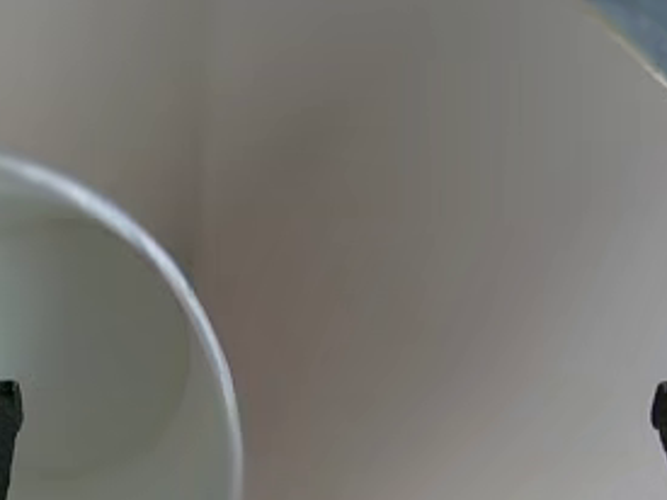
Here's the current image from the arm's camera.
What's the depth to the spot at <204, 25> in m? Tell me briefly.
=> 0.203 m.
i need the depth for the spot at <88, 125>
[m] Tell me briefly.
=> Looks like 0.200 m.
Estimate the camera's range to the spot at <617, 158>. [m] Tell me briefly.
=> Somewhere near 0.220 m.
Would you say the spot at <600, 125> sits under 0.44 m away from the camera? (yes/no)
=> yes
